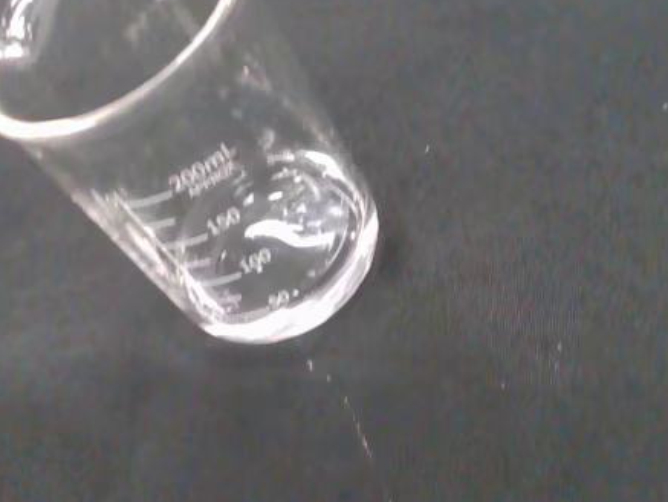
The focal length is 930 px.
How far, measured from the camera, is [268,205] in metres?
0.219

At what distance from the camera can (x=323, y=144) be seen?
230 millimetres

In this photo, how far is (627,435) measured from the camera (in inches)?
8.22

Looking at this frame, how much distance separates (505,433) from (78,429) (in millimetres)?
120

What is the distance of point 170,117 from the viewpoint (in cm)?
18.7

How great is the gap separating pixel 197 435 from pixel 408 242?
0.077 m

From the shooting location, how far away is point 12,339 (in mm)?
292

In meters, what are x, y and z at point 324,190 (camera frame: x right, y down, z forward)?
(-0.002, -0.015, 0.231)

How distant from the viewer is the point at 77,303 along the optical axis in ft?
0.954

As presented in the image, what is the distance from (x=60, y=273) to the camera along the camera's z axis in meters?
0.302

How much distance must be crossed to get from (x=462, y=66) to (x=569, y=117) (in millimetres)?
41

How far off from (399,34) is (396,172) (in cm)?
5.8

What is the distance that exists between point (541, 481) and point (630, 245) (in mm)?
63

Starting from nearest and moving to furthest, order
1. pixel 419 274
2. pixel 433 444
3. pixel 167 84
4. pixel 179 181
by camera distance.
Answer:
1. pixel 167 84
2. pixel 179 181
3. pixel 433 444
4. pixel 419 274

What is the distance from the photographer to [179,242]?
0.716ft

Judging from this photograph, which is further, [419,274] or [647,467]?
[419,274]

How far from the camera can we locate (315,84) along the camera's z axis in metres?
0.306

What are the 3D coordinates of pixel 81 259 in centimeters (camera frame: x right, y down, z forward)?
(-8.2, 0.3, 30.2)

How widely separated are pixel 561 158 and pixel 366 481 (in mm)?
101

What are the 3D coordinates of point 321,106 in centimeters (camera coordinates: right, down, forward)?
(-0.4, -4.7, 29.9)

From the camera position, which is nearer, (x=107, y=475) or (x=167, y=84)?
(x=167, y=84)

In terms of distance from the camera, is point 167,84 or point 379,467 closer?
point 167,84

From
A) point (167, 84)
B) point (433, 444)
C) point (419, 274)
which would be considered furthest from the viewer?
point (419, 274)
